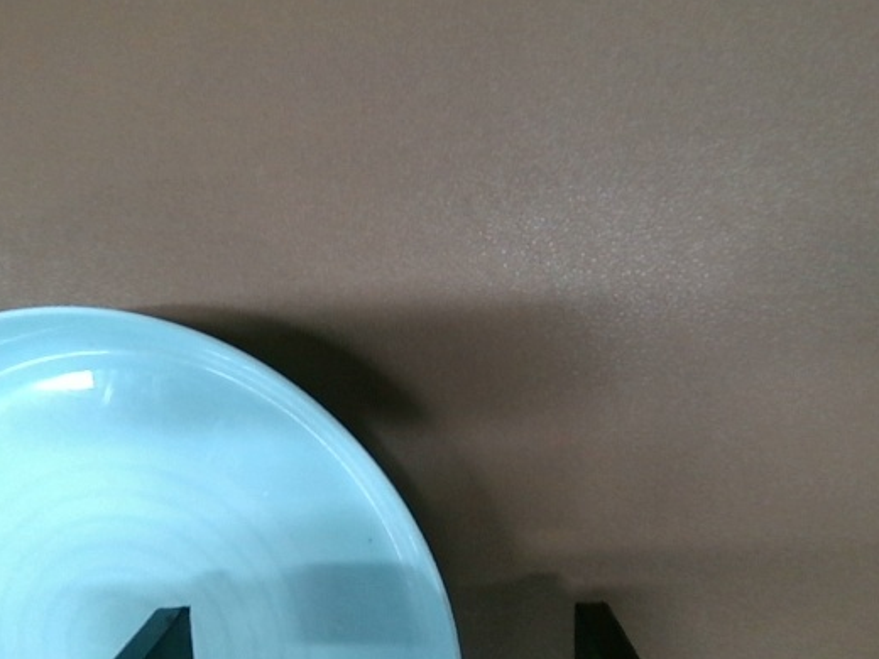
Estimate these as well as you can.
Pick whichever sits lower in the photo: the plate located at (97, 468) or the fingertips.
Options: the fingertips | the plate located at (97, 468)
the fingertips

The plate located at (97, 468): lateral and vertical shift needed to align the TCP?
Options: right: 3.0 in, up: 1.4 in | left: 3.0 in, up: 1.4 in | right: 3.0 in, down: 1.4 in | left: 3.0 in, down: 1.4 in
left: 3.0 in, up: 1.4 in

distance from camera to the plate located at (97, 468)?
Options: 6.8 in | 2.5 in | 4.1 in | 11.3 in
6.8 in

